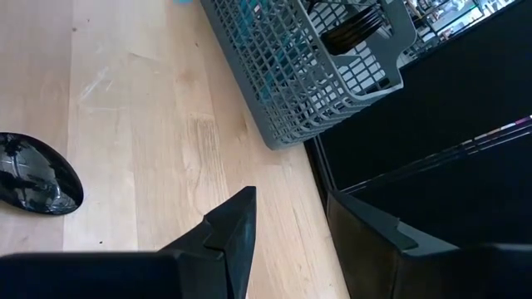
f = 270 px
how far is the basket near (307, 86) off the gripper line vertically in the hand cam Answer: 1.6 centimeters up
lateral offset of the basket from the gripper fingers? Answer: 3.5 centimeters right
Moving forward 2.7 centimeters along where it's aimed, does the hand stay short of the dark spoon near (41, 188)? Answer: yes
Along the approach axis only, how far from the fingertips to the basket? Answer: about 21.6 centimeters
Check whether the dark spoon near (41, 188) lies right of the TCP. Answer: no
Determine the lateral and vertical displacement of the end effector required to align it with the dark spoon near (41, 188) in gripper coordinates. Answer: 15.5 centimeters left, 2.7 centimeters down
